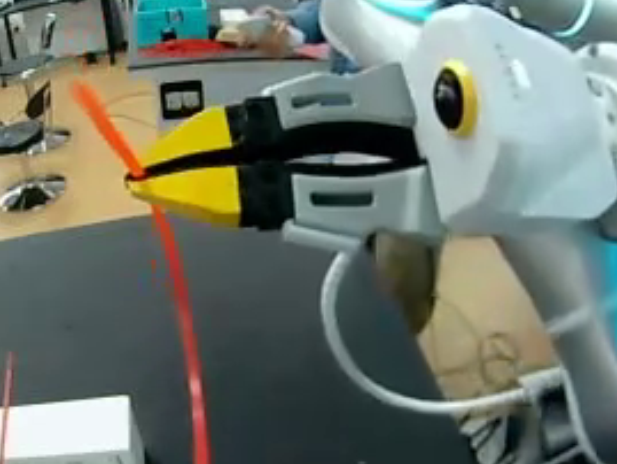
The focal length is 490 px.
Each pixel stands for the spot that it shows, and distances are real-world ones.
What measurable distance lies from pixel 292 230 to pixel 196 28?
1.82 m

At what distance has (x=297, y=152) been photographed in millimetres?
216

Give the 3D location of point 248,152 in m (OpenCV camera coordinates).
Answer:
(-0.024, -0.034, 0.205)

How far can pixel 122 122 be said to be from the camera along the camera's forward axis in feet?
9.91

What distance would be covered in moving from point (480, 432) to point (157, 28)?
1.80 meters

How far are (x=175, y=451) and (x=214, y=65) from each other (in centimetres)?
149.1

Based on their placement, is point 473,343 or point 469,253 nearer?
point 473,343

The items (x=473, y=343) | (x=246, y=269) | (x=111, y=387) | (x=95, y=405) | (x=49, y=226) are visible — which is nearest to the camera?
(x=95, y=405)

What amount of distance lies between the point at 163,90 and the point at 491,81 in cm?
172.7

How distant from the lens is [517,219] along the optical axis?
16.9cm

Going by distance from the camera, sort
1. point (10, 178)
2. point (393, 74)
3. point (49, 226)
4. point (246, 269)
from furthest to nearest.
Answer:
point (10, 178)
point (49, 226)
point (246, 269)
point (393, 74)

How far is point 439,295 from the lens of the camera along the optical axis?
6.392ft

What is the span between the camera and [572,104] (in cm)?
14.7

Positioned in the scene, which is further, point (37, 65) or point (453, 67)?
point (37, 65)

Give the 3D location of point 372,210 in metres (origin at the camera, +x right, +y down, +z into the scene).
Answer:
(0.026, -0.009, 0.197)

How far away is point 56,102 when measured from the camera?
3.44 meters

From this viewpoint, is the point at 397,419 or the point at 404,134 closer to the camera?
the point at 404,134

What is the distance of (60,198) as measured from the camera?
7.628 feet

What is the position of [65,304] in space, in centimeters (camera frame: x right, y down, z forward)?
(-36.8, 10.0, 66.8)

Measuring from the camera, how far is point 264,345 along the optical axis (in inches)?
25.57

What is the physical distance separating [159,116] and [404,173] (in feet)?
5.63

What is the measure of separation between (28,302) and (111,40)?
434.3 cm

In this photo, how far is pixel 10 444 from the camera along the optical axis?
367mm
